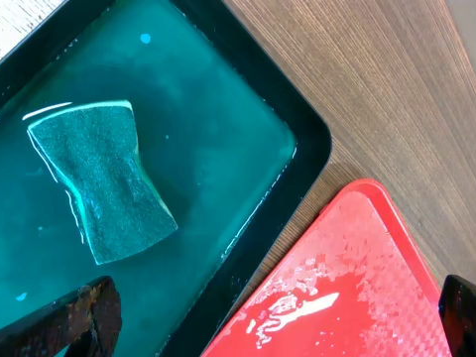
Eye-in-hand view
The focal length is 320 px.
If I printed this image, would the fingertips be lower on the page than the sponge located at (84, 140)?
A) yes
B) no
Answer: A
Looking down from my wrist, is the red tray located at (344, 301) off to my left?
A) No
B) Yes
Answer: A
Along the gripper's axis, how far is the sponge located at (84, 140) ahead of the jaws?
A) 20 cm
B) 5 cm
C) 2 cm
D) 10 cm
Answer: D
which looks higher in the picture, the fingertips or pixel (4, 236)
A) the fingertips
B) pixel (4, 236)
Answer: B
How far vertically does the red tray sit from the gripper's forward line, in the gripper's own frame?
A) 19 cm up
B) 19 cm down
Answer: B
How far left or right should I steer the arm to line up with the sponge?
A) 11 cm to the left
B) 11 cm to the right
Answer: A
